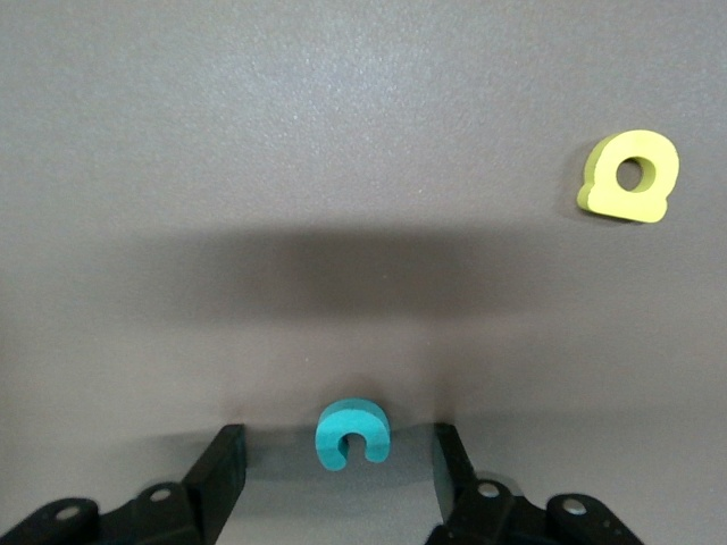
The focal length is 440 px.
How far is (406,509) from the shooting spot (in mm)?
156

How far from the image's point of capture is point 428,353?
14.4 cm

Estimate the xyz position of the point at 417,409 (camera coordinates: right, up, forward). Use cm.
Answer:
(1.7, -4.5, 14.8)

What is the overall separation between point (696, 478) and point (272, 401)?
15.2 centimetres

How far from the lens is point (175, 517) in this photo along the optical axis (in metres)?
0.100

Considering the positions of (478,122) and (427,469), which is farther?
(427,469)

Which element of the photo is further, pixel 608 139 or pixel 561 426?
pixel 561 426

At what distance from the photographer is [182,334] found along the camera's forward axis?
0.142 meters

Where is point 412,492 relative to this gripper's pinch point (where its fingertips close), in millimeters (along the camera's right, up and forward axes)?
(27, -14, -9)

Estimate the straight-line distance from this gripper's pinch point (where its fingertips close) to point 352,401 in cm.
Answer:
2.8

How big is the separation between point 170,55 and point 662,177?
0.146m

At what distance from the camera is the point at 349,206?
0.134m

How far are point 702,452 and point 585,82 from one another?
13.3 cm

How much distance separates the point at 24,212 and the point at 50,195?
1.0cm

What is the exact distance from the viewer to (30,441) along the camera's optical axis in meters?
0.149

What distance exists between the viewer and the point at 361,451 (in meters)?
0.152

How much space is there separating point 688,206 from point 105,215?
0.180 metres

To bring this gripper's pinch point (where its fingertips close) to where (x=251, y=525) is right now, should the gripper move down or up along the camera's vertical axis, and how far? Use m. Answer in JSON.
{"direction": "down", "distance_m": 0.027}

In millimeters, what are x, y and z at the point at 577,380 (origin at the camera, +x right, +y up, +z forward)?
(71, -35, 147)

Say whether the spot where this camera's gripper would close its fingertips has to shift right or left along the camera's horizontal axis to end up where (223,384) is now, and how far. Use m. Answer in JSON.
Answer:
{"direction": "left", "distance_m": 0.037}

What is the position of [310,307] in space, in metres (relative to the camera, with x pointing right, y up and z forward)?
(-0.018, -0.009, 0.140)

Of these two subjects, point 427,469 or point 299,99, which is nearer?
point 299,99

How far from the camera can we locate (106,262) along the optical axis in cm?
13.6

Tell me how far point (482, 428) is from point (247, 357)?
0.083m

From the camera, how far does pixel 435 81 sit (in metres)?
0.127
